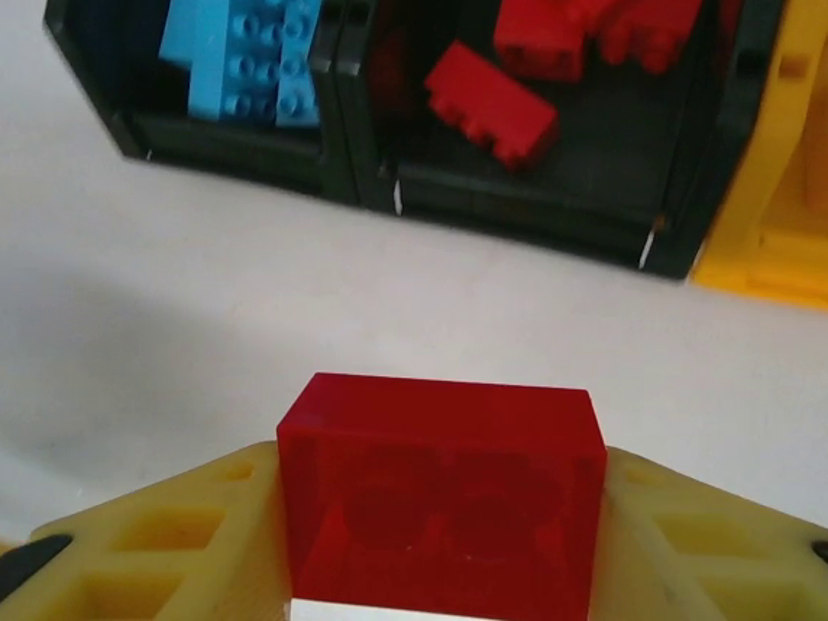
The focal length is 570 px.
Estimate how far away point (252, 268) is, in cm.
26.9
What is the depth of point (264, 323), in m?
0.266
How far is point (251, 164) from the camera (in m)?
0.231
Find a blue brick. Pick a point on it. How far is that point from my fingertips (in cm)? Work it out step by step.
Where the fingertips would meet: pixel (441, 476), depth: about 9.4 cm
Blue brick: pixel (238, 31), depth: about 22.9 cm
Forward = object depth - fingertip depth = 22.9 - 9.4 = 13.5 cm
Right of the fingertips: about -8.0 cm
Down from the fingertips: about -13.2 cm
Distance = sqrt(forward^2 + right^2 + down^2) = sqrt(13.5^2 + (-8.0)^2 + (-13.2)^2) = 20.5 cm
